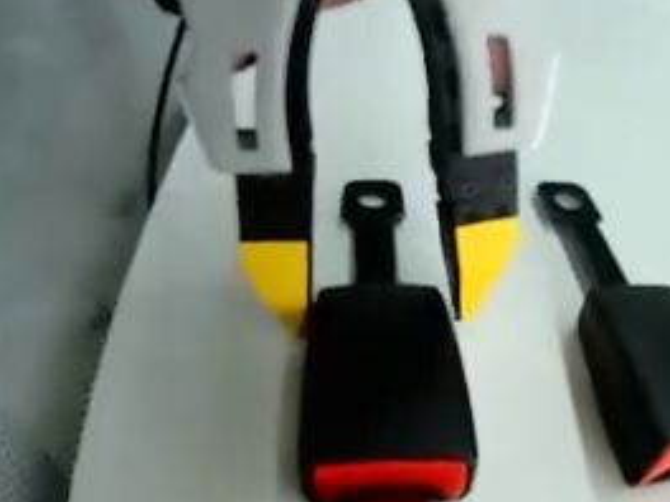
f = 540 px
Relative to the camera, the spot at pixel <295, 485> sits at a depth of 15.5 cm.
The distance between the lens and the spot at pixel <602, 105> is 32.6 cm.
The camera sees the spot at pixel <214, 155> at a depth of 14.3 cm.
